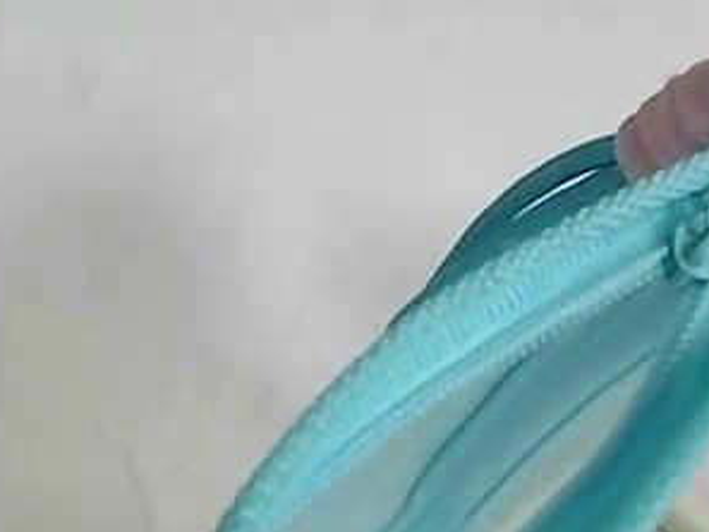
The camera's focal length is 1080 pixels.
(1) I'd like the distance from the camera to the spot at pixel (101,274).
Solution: ~38.1 centimetres
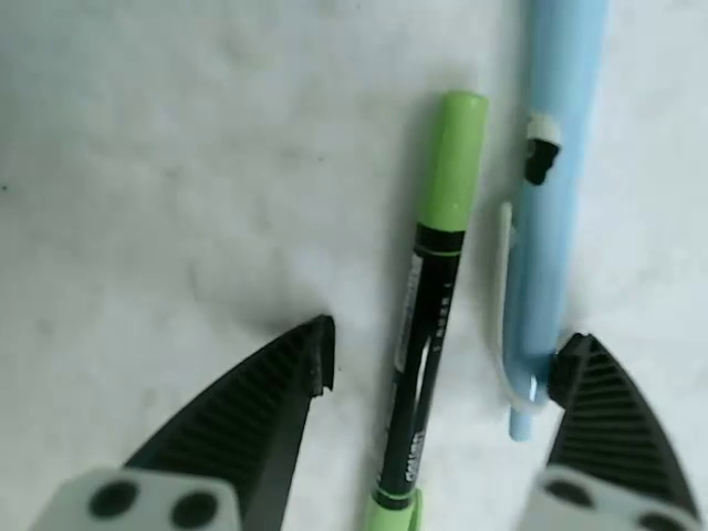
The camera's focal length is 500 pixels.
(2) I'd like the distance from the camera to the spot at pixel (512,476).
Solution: ~16.0 centimetres
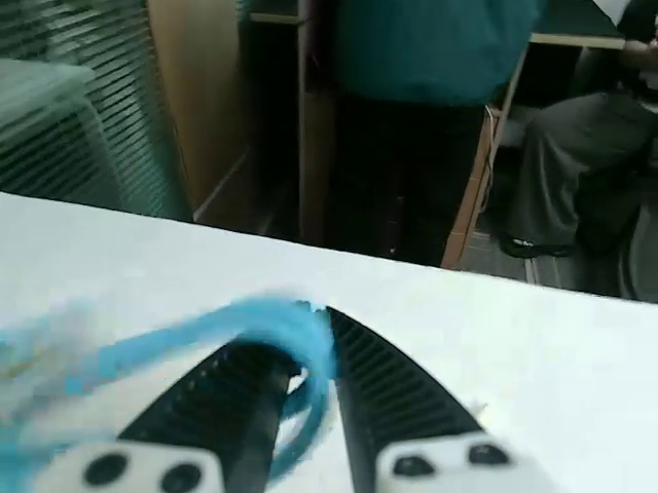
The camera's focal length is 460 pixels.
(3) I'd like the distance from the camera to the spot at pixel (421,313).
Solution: ~47.9 centimetres
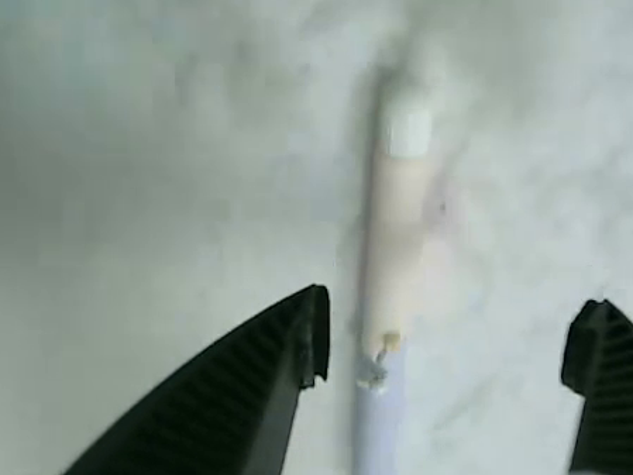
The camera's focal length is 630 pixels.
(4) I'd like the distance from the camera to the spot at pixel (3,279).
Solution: ~19.5 centimetres
